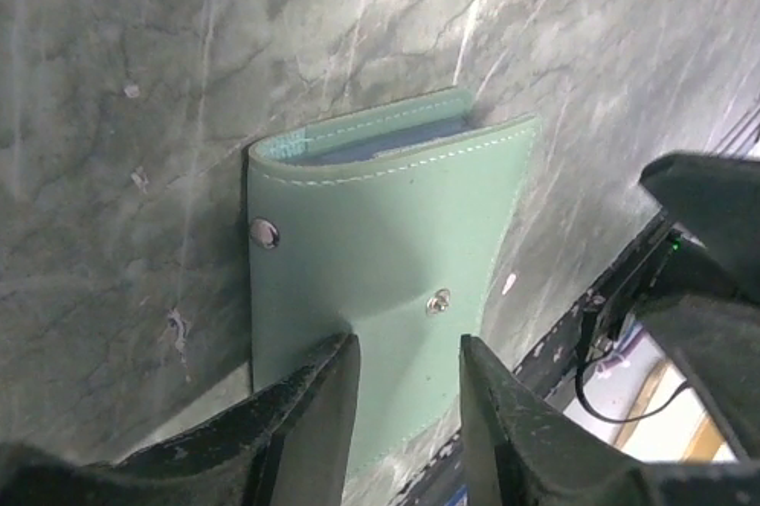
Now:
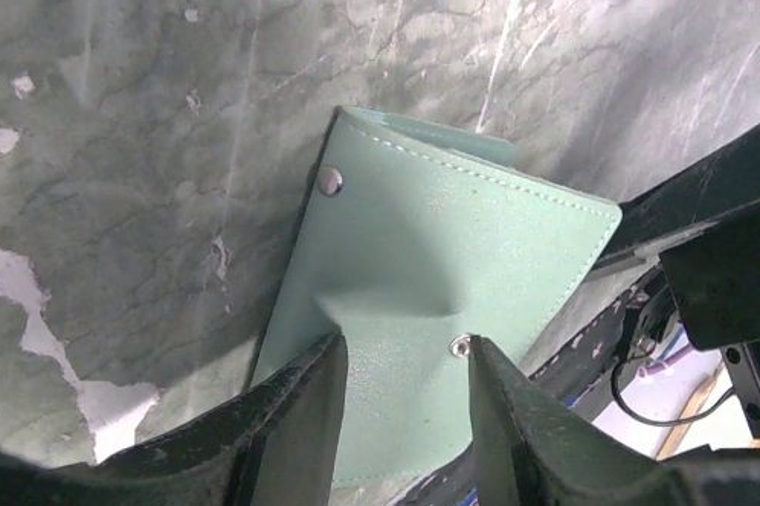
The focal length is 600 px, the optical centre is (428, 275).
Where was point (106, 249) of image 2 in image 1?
[52, 341]
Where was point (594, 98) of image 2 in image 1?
[547, 119]
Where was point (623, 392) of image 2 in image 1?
[585, 389]
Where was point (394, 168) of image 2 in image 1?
moved
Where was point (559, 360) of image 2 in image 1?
[524, 368]
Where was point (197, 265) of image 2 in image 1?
[154, 342]
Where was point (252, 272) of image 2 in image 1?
[212, 338]
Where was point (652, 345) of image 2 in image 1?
[610, 345]
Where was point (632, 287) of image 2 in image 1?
[589, 290]
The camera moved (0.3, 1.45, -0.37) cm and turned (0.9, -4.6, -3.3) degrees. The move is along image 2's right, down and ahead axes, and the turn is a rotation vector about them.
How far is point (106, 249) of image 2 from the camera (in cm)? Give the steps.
In image 1: (52, 341)
Lens distortion: small
Without the rotation = (52, 341) rotated by (-0.9, 4.6, 3.3) degrees = (112, 328)
Parallax in y = 328 - 249 = 79 px
Pixels from centre = 328 - 275 = 53 px
Depth = (focal length · move down - pixels from centre · move ahead) / parallax = (600 · 1.45 - 53 · (-0.37)) / 79 = (870 - (-19.61)) / 79 = 889.61 / 79 = 11.3 cm
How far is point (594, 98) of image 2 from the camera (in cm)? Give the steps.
In image 1: (547, 119)
Lens distortion: small
Without the rotation = (547, 119) rotated by (-0.9, 4.6, 3.3) degrees = (606, 135)
Parallax in y = 135 - 98 = 37 px
Pixels from centre = 135 - 275 = -140 px
Depth = (focal length · move down - pixels from centre · move ahead) / parallax = (600 · 1.45 - (-140) · (-0.37)) / 37 = (870 - 51.8) / 37 = 818.2 / 37 = 22.1 cm
